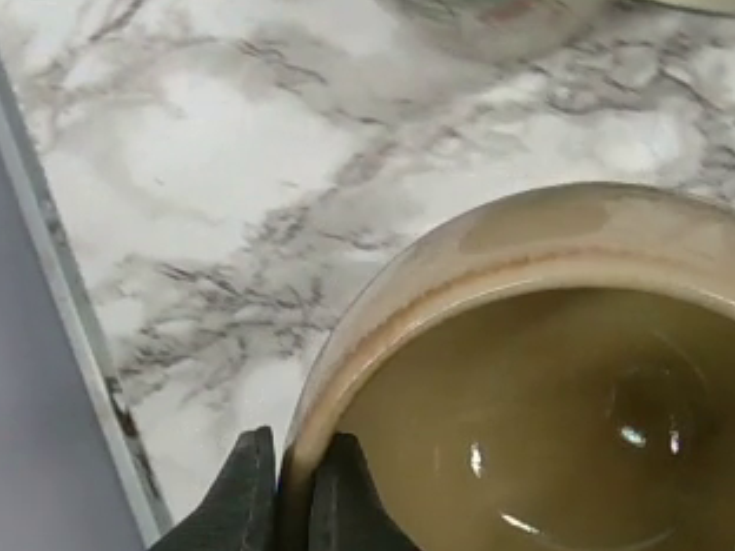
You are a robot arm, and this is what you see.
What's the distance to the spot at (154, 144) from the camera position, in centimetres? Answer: 41.4 centimetres
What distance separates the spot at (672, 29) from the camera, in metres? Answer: 0.350 metres
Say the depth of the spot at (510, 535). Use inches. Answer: 6.8 inches
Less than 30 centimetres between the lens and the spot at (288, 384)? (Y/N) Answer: N
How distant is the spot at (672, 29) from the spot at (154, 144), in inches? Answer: 8.7 inches
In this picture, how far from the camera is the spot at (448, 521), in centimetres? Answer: 17.0 centimetres
